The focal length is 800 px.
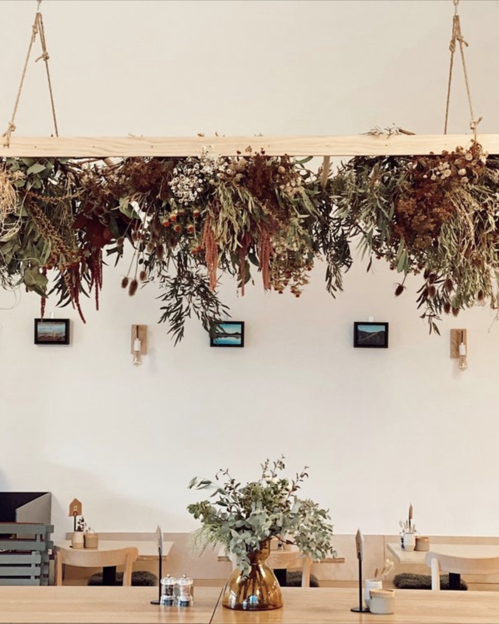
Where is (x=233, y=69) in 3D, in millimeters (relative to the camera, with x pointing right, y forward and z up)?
(-134, 6949, 2097)

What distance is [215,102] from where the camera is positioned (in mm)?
6949

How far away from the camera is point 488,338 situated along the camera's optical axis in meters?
6.78

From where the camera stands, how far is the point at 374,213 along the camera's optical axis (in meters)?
3.60

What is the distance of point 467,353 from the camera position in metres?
6.75

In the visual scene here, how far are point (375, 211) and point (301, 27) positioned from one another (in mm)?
3901

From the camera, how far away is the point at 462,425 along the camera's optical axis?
671cm

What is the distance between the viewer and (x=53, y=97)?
22.4 ft

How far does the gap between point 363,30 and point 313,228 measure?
11.5ft

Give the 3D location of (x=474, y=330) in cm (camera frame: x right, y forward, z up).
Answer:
(190, 679, -16)

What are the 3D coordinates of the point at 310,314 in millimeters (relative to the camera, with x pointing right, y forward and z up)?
(520, 6812, -22)

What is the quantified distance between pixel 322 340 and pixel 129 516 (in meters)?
2.17

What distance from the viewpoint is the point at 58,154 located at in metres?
3.39

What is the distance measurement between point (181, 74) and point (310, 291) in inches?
85.6

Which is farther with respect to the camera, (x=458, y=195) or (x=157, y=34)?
(x=157, y=34)

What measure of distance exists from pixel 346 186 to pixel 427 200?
395 millimetres

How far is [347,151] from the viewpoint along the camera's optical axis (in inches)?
133

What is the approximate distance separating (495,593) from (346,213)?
190cm

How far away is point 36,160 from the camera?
11.4 ft

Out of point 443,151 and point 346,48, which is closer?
point 443,151

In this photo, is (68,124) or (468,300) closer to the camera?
(468,300)
